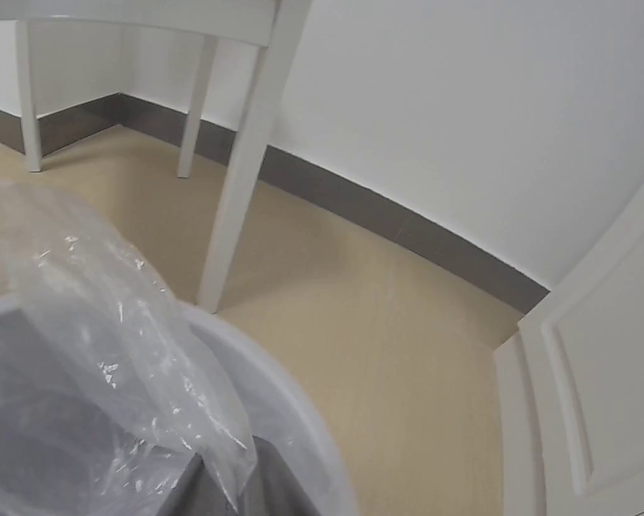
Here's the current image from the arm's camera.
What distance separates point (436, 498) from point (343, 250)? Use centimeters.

48.1

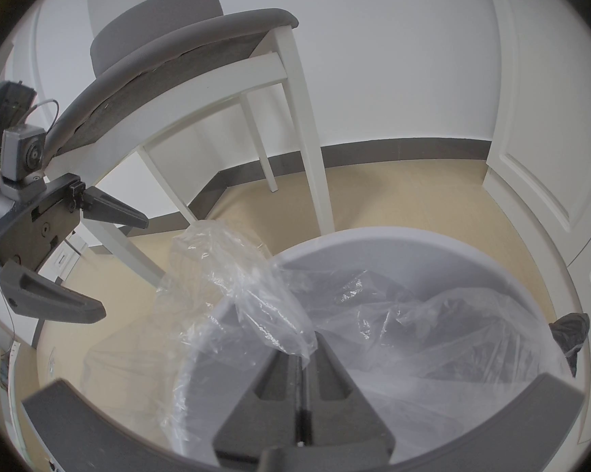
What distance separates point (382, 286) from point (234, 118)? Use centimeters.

75.4

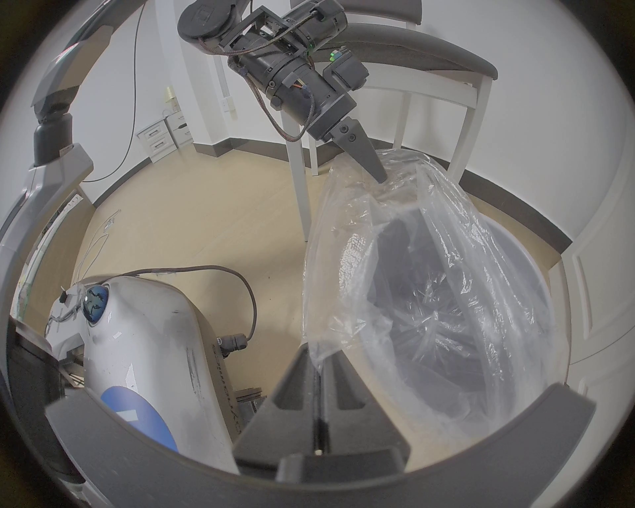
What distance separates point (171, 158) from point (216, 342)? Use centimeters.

221.0

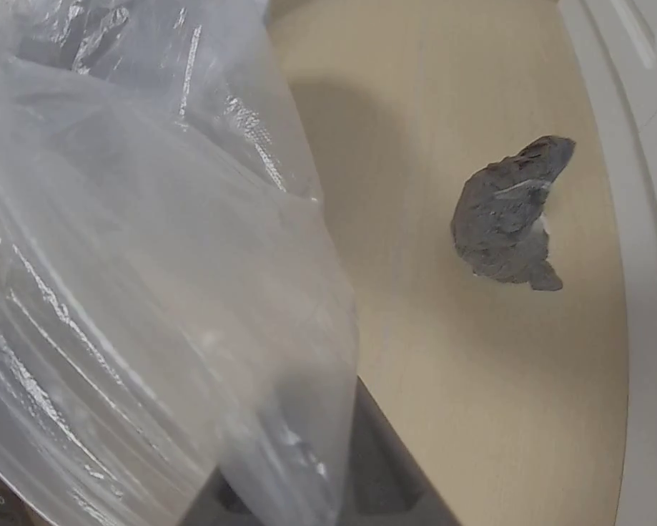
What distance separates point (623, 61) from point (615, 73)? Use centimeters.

3.8

